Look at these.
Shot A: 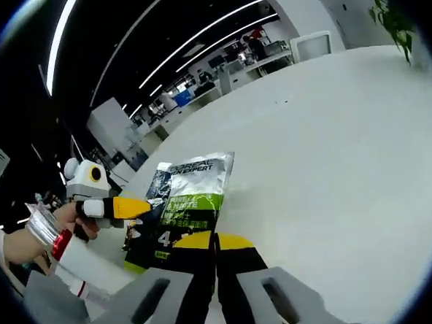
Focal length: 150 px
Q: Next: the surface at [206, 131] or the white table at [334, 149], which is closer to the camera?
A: white table at [334, 149]
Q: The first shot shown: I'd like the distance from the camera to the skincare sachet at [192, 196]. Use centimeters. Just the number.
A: 15.5
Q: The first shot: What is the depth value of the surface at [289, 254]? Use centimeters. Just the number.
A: 10.3
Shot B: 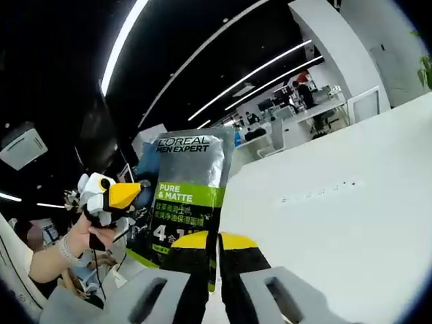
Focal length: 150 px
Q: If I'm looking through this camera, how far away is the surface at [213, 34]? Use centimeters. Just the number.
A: 203.8
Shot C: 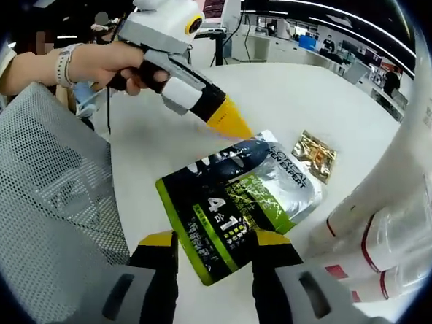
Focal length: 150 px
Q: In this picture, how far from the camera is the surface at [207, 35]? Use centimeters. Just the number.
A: 40.4
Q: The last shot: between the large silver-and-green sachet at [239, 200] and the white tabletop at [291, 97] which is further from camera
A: white tabletop
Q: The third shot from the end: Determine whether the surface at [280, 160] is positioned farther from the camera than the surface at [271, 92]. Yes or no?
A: No
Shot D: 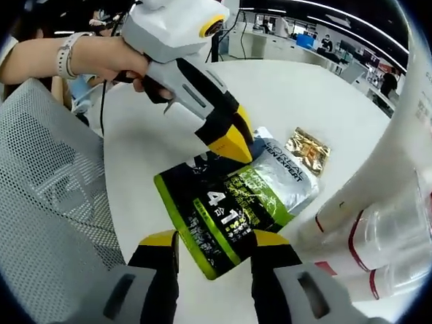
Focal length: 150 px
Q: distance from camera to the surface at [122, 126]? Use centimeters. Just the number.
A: 21.4
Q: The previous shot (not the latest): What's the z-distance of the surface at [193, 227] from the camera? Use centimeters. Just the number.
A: 12.7
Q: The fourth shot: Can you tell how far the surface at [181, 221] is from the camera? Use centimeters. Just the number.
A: 12.6
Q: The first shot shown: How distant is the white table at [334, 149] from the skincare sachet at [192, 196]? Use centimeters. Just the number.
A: 18.0
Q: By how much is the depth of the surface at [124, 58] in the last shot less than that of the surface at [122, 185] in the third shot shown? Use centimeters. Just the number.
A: 6.3
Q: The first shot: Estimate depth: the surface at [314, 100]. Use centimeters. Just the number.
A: 26.0
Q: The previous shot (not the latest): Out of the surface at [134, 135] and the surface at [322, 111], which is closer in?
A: surface at [134, 135]
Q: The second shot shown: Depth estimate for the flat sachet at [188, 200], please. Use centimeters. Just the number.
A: 14.0
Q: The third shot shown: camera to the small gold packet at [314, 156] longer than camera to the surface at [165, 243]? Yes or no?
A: Yes
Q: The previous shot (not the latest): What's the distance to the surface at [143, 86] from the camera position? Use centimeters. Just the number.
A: 15.3
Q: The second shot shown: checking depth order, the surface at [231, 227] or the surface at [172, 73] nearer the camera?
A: surface at [231, 227]
